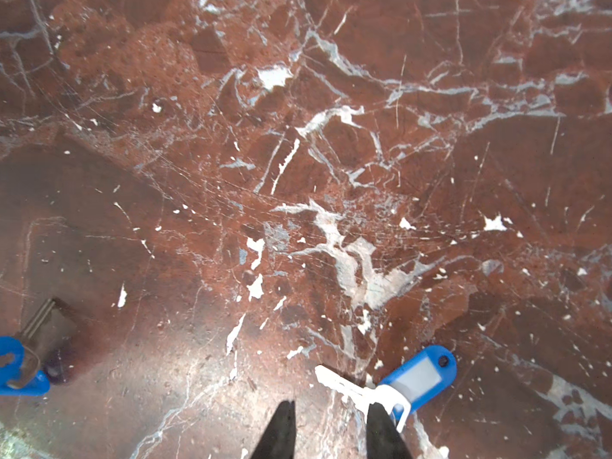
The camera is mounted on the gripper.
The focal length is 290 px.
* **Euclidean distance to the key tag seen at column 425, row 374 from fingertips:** 84 mm.
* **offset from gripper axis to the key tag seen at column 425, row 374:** 52 mm to the right and 41 mm down.
